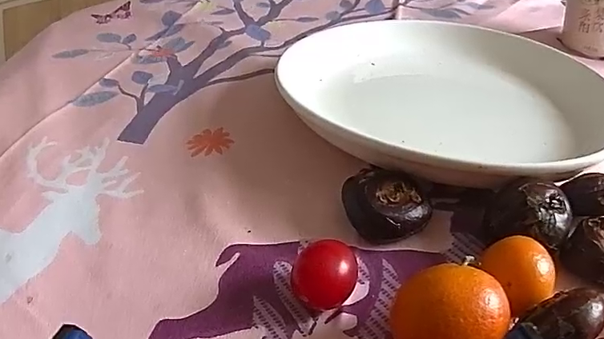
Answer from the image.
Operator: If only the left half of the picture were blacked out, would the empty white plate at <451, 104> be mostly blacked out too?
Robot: no
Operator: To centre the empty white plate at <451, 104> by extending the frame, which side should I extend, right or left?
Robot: right
